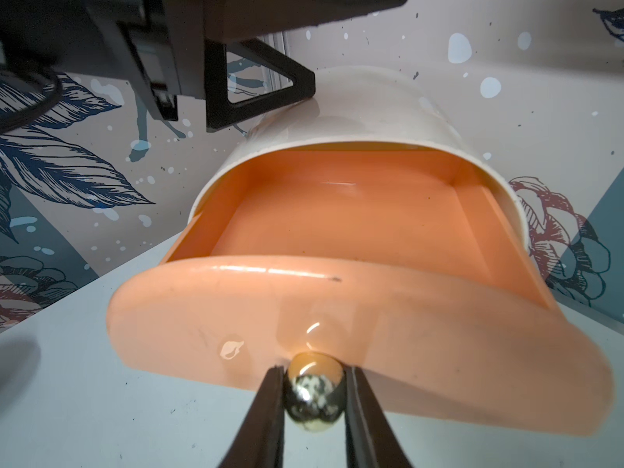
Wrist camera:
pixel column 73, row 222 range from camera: 0.435 m
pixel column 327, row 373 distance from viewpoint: 0.084 m
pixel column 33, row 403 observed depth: 0.301 m
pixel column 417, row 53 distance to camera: 0.370 m
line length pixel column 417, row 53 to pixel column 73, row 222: 0.593 m
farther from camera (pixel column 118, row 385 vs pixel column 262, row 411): Pixel column 118, row 385
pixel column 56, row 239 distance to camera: 0.429 m
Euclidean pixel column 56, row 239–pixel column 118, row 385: 0.276 m
